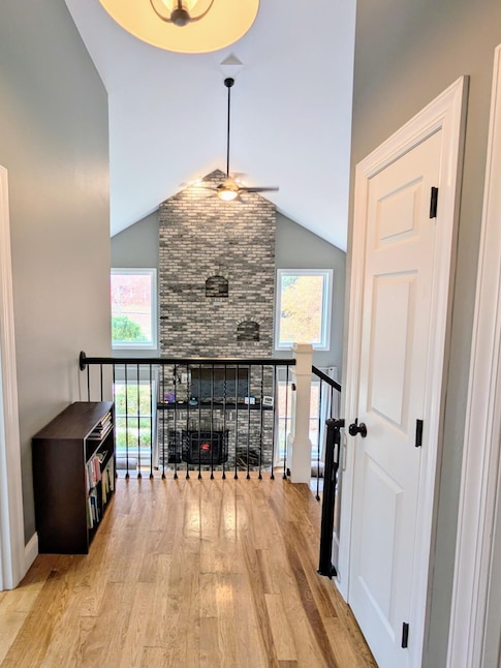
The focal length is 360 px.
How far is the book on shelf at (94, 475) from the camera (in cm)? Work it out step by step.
Opposite edges: (93, 455), (94, 487)
Physical size ≈ 20.5 cm
Size in pixels = √((94 - 93)² + (487 - 455)²) = 32 px
Distance from the camera = focal length × physical size / size in pixels = 360 × 20.5 / 32 = 230.6 cm
